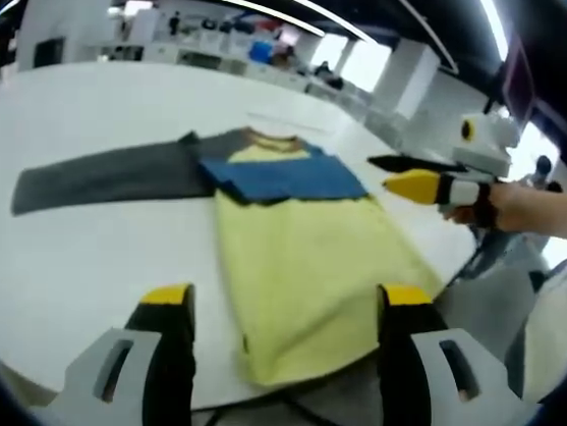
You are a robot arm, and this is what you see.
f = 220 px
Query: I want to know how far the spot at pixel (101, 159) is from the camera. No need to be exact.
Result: 9 inches, roughly.
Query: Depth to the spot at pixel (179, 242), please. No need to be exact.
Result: Maybe 8 inches.
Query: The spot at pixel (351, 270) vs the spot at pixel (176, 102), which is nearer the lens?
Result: The spot at pixel (351, 270) is closer to the camera.
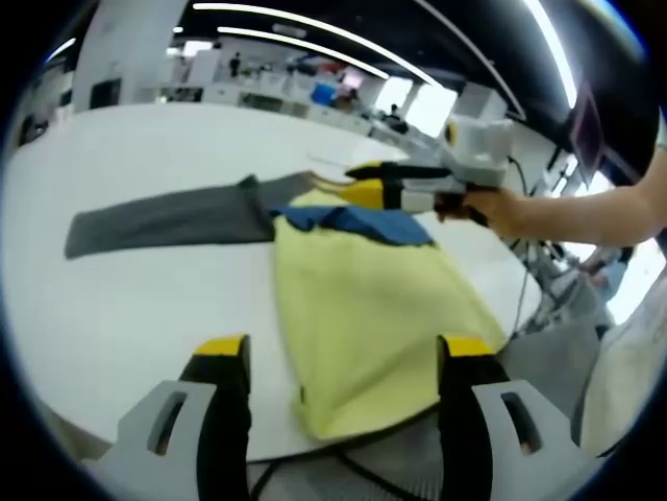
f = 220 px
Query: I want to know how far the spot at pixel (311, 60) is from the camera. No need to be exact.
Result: 188 inches, roughly.
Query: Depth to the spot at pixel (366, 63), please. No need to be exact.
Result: Maybe 200 inches.
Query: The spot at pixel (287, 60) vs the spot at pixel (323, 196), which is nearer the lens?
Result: The spot at pixel (323, 196) is closer to the camera.
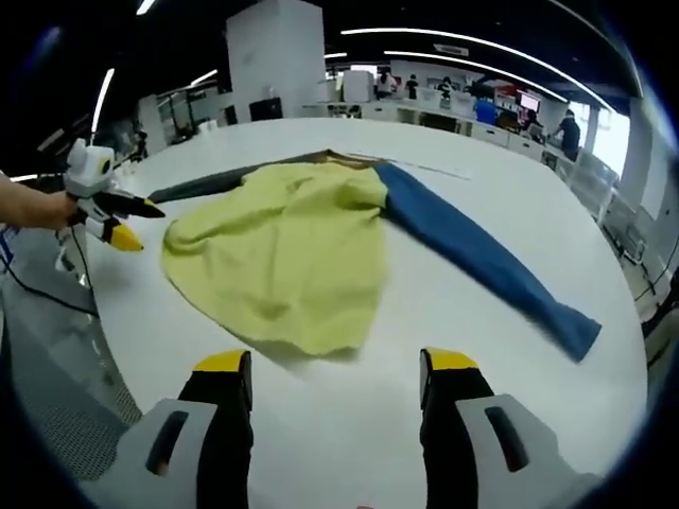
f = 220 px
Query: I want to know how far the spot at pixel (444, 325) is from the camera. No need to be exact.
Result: 6 inches, roughly.
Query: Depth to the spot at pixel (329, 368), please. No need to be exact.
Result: Maybe 6 inches.
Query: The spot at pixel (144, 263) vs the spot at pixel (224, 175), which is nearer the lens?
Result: The spot at pixel (144, 263) is closer to the camera.
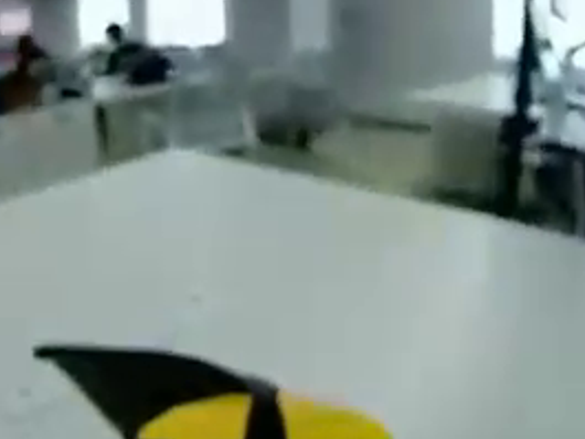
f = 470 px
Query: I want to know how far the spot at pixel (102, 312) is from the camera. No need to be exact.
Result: 20 inches, roughly.
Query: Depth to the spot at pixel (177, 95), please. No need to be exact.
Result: Maybe 82 inches.
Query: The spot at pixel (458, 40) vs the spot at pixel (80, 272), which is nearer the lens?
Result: The spot at pixel (80, 272) is closer to the camera.
